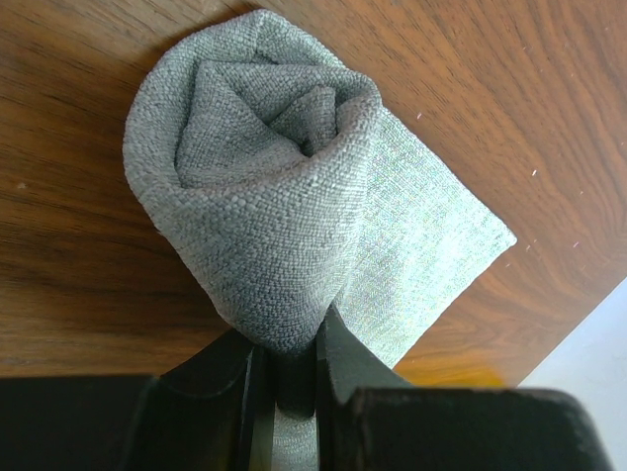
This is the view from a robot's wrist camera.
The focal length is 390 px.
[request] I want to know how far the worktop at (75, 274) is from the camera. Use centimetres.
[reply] 10.5 centimetres
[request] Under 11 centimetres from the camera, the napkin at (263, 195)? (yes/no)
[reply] yes
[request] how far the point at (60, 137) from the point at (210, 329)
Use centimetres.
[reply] 8.7 centimetres
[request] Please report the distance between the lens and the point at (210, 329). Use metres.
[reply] 0.148 metres
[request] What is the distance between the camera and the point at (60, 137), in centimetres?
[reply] 8.4 centimetres
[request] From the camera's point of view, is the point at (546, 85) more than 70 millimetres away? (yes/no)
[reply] yes
